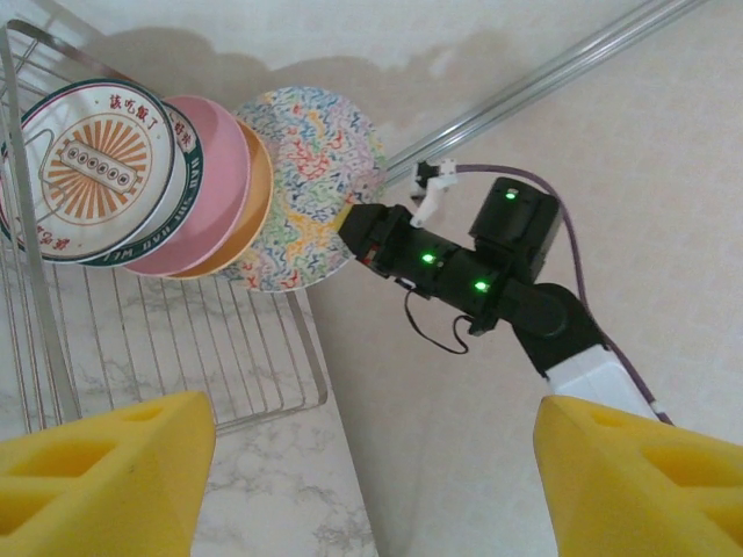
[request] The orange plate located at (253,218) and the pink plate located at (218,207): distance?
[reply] About 0.038 m.
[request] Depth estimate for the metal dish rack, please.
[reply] About 0.436 m.
